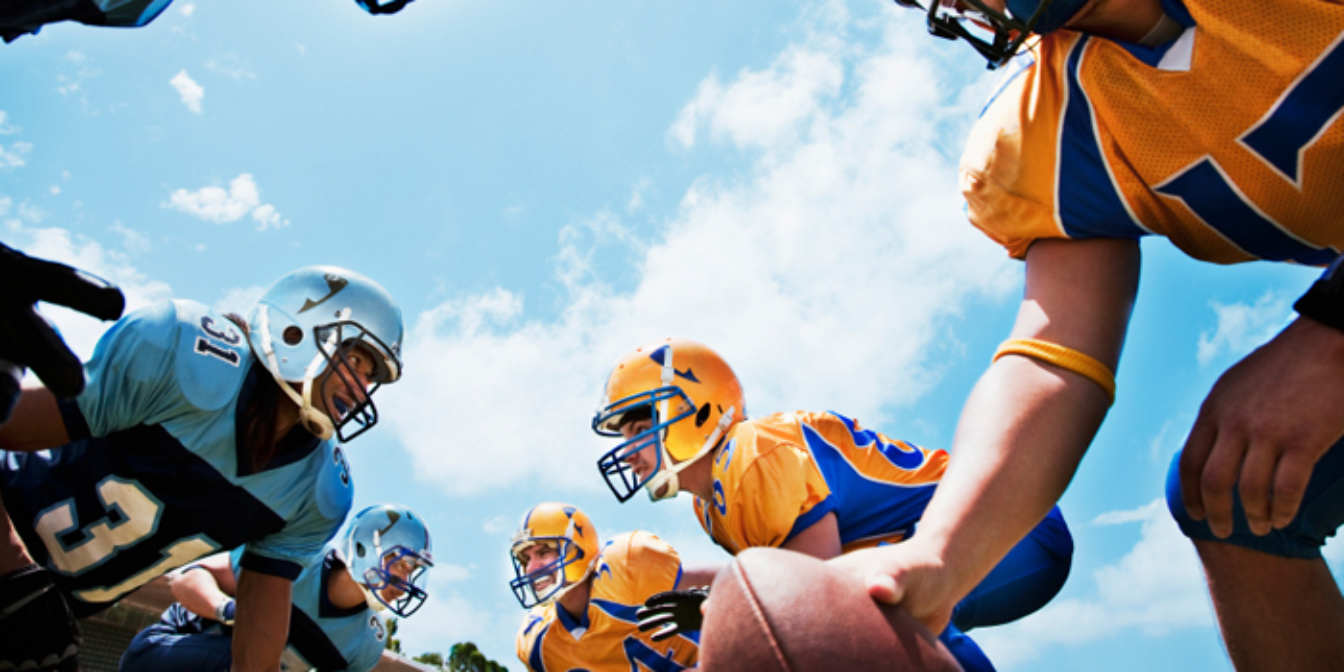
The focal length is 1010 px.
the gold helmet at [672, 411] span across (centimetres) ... 24
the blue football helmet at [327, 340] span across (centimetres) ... 26
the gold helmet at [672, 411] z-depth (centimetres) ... 187
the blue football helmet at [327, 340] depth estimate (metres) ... 1.75
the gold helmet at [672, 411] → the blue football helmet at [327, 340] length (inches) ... 25
